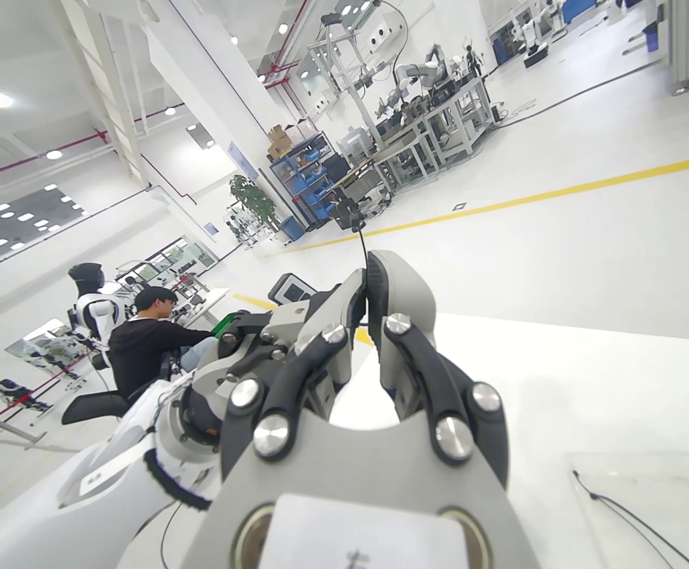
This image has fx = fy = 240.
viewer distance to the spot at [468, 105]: 361.6 centimetres
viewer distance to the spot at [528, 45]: 494.0 centimetres
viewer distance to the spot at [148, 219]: 582.3 centimetres
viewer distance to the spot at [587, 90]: 292.7 centimetres
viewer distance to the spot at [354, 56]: 402.4 centimetres
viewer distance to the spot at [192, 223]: 627.9 centimetres
